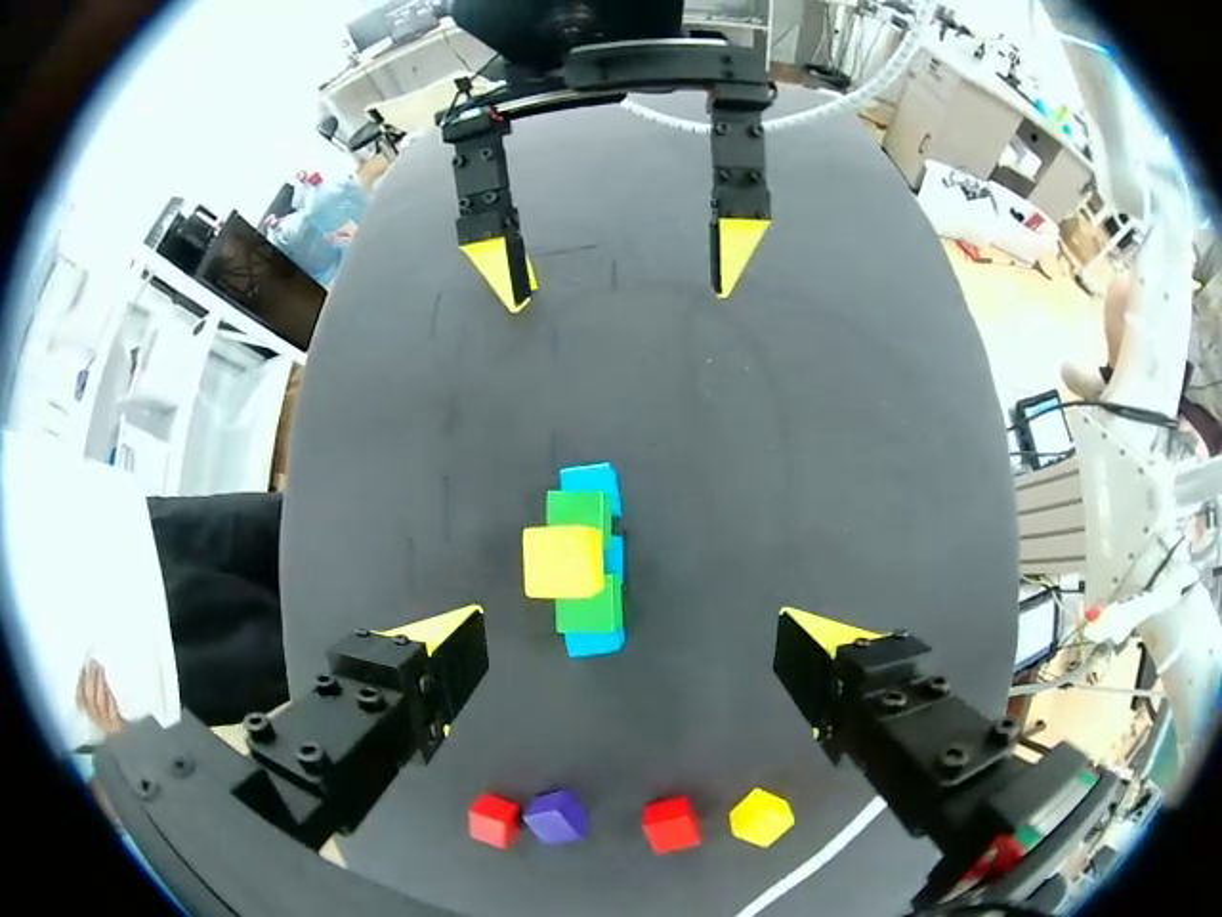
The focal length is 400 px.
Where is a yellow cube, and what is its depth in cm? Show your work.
Position in the image: (562, 554)
Edge pixels: (524, 562), (602, 562)
Apparent size = 602 - 524 = 78 px
True size ~ 3.5 cm
Depth = focal length * true size / apparent size = 400 * 3.5 / 78 = 17.9 cm
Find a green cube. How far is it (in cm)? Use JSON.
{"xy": [579, 616], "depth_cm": 19.0}
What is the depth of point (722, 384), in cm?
27.0
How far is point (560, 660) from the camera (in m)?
0.24
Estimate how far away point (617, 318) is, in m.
0.29
